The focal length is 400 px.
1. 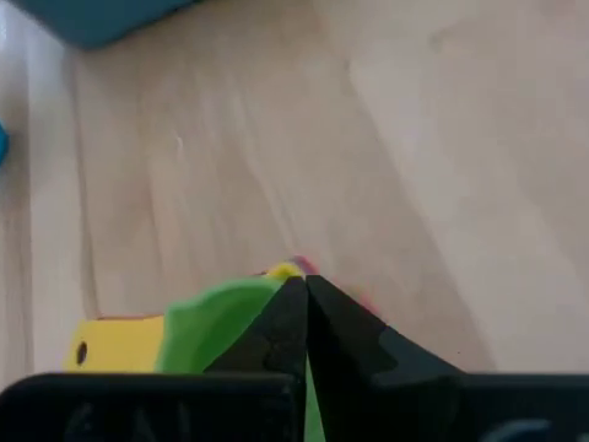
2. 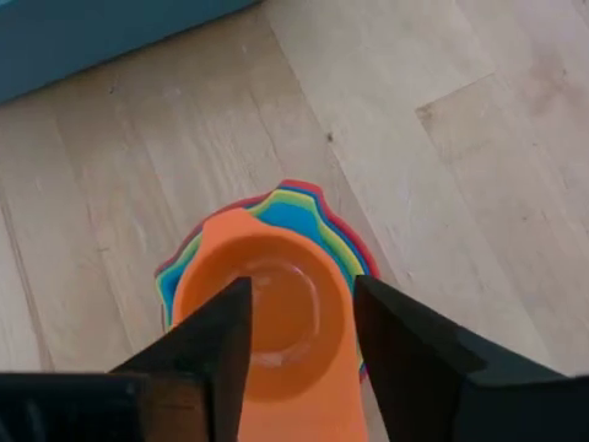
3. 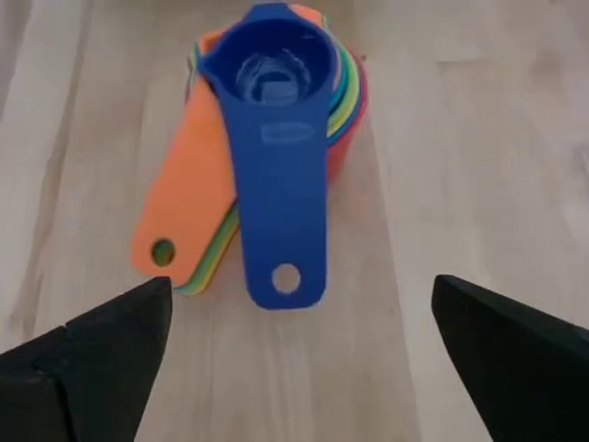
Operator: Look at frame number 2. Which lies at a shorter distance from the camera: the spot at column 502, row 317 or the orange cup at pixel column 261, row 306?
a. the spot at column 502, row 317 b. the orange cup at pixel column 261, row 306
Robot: b. the orange cup at pixel column 261, row 306
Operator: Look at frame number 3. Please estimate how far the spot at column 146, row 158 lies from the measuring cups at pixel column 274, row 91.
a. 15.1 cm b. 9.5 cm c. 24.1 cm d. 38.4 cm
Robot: b. 9.5 cm
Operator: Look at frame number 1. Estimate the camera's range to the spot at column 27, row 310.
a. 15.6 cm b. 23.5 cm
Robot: b. 23.5 cm
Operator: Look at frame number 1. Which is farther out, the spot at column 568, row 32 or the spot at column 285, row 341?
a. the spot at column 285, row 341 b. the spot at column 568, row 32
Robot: b. the spot at column 568, row 32
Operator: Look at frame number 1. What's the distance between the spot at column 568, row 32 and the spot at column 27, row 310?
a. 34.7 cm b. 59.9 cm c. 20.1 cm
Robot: a. 34.7 cm
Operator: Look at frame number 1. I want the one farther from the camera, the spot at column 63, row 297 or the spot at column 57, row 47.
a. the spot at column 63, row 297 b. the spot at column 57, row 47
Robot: b. the spot at column 57, row 47
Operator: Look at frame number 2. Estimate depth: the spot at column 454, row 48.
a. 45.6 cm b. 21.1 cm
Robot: b. 21.1 cm
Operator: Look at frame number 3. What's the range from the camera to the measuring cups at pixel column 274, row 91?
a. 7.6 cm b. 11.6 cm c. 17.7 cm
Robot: c. 17.7 cm
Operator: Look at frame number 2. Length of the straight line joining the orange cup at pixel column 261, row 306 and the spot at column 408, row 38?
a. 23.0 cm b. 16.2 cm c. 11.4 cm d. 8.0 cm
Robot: b. 16.2 cm
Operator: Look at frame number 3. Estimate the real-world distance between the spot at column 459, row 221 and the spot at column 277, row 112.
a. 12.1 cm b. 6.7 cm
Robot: a. 12.1 cm
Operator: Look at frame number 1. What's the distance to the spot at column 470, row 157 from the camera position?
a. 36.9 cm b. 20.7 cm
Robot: b. 20.7 cm
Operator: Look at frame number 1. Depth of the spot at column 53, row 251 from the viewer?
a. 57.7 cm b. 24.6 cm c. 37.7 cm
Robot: b. 24.6 cm
